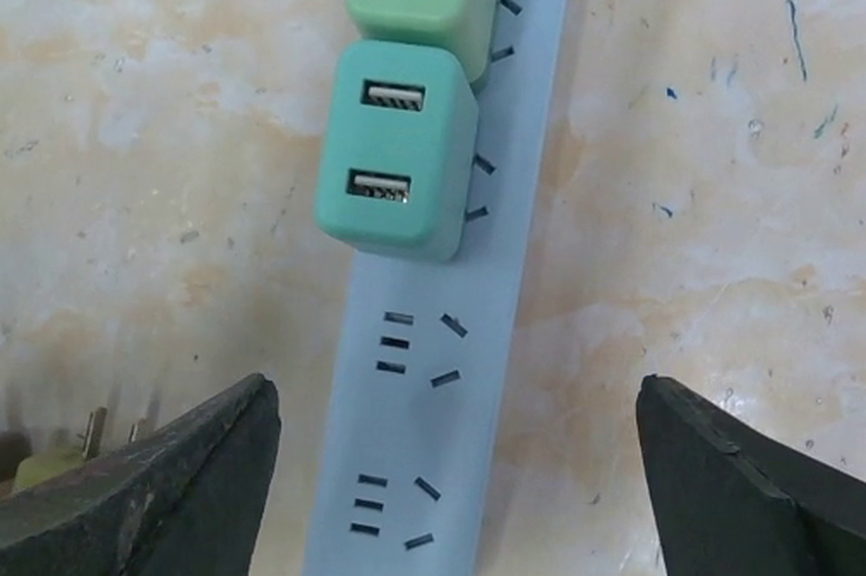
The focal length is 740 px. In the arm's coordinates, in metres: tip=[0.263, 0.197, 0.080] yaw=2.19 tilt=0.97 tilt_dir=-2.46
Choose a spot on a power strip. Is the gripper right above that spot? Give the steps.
Power strip: pixel (424, 350)
Spot straight below the gripper: (479, 384)
Error right in the image ≈ -0.014 m
Error up in the image ≈ 0.009 m
Image right, in the arm's axes = (cos(yaw), sin(yaw)) = (cos(2.19), sin(2.19)) = (-0.580, 0.814)
Image up, in the arm's axes = (-sin(yaw), cos(yaw)) = (-0.814, -0.580)
Move = error right × image right + error up × image up = -0.014 × (-0.580, 0.814) + 0.009 × (-0.814, -0.580) = (0.001, -0.017) m
New position = tip + move = (0.263, 0.197) + (0.001, -0.017) = (0.264, 0.180) m
Length of the move = √(0.001² + (-0.017)²) = 0.017 m
Lined up (within 0.02 m)? 0.017 < 0.02, so yes
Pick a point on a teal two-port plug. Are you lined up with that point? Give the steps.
Teal two-port plug: pixel (393, 180)
Spot straight below the gripper: (479, 384)
Error right in the image ≈ -0.013 m
Error up in the image ≈ 0.041 m
Image right, in the arm's axes = (cos(yaw), sin(yaw)) = (cos(2.19), sin(2.19)) = (-0.580, 0.814)
Image up, in the arm's axes = (-sin(yaw), cos(yaw)) = (-0.814, -0.580)
Move = error right × image right + error up × image up = -0.013 × (-0.580, 0.814) + 0.041 × (-0.814, -0.580) = (-0.026, -0.034) m
New position = tip + move = (0.263, 0.197) + (-0.026, -0.034) = (0.237, 0.163) m
Length of the move = √((-0.026)² + (-0.034)²) = 0.043 m
Lined up (within 0.02 m)? 0.043 ≥ 0.02, so no
